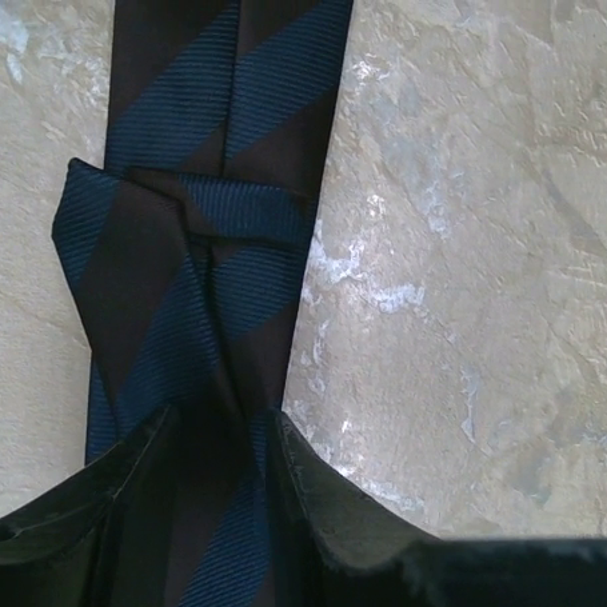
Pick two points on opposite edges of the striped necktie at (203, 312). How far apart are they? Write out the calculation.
Real size ≈ 5.8 cm
Edge pixels: (75, 297), (294, 324)
Apparent size = sqrt((294 - 75)^2 + (324 - 297)^2) = 221 px
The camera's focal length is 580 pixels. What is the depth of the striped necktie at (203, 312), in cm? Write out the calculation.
Depth = focal length * real size / apparent size = 580 * 5.8 / 221 = 15.2 cm
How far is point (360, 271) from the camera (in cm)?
16.5
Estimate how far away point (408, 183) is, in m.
0.163
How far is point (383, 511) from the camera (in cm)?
8.1
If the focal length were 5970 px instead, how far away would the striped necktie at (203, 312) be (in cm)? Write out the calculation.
Depth = focal length * real size / apparent size = 5970 * 5.8 / 221 = 156.7 cm
